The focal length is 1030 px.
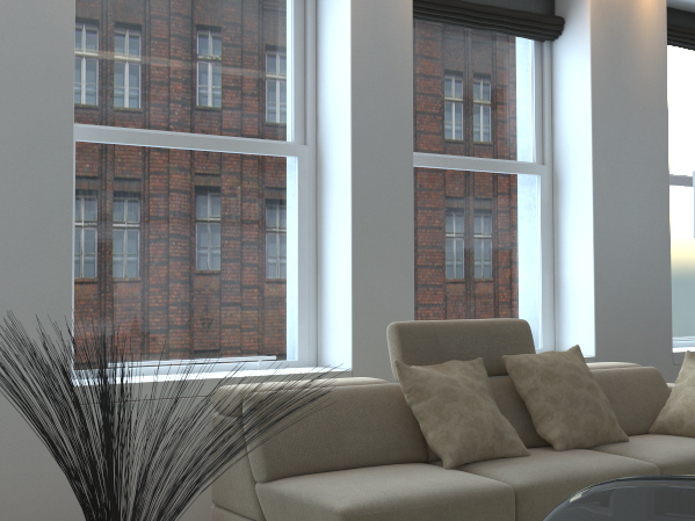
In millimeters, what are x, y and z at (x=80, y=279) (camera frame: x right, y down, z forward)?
(-1239, 86, 4750)

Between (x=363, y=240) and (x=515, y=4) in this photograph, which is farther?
(x=515, y=4)

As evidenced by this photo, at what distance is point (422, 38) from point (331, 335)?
6.11ft

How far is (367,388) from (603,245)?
252 cm

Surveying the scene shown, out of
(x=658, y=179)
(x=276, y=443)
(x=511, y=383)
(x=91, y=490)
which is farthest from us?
(x=658, y=179)

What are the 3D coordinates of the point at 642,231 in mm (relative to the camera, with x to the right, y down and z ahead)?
(1823, -181, 6415)

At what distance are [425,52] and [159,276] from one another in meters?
2.12

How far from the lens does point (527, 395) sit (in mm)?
4540

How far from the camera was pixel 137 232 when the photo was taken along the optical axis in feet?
16.1

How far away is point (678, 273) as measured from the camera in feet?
23.3

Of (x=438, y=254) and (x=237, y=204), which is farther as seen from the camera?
(x=438, y=254)

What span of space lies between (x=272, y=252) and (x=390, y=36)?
50.7 inches

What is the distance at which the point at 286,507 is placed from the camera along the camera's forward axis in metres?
3.69

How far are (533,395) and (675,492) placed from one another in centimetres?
308

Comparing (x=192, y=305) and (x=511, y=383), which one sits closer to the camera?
(x=511, y=383)

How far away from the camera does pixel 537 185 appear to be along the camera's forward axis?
6.39 m

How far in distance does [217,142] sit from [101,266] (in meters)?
0.87

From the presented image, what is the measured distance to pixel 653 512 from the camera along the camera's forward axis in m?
1.50

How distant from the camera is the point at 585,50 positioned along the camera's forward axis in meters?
6.24

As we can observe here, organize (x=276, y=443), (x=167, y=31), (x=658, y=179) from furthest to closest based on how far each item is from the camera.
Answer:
(x=658, y=179) → (x=167, y=31) → (x=276, y=443)

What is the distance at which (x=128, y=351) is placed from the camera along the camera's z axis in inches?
192

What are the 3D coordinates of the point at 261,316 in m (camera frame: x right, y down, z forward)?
(-0.44, 0.29, 5.28)

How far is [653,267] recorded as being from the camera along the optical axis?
6466 millimetres
